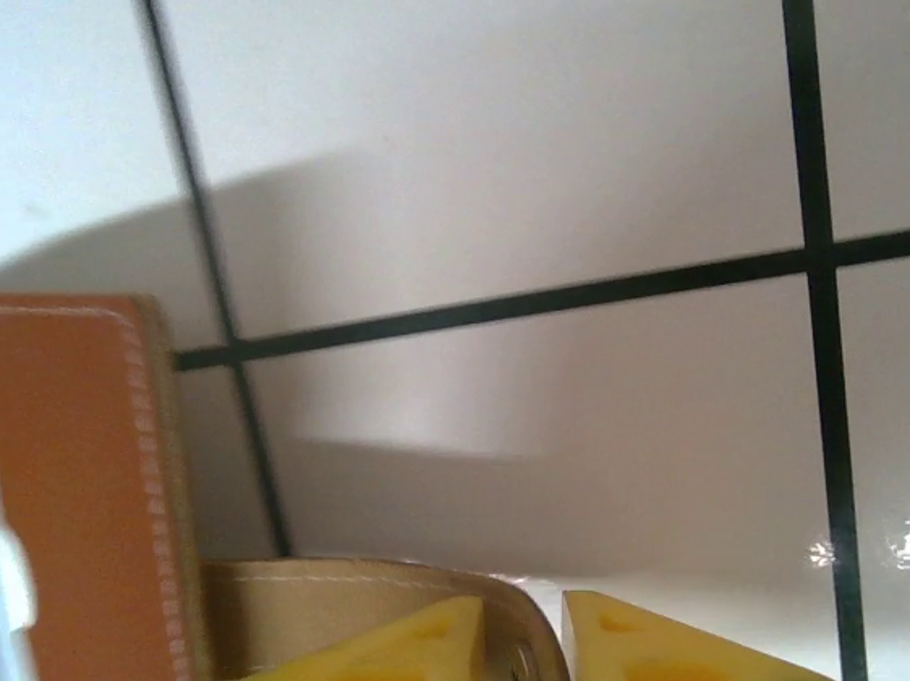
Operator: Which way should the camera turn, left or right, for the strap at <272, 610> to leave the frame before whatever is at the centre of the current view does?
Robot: Right.
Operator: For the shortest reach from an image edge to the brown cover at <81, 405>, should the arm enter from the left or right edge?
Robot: Left.
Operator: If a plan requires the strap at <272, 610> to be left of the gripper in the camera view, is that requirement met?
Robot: Yes.
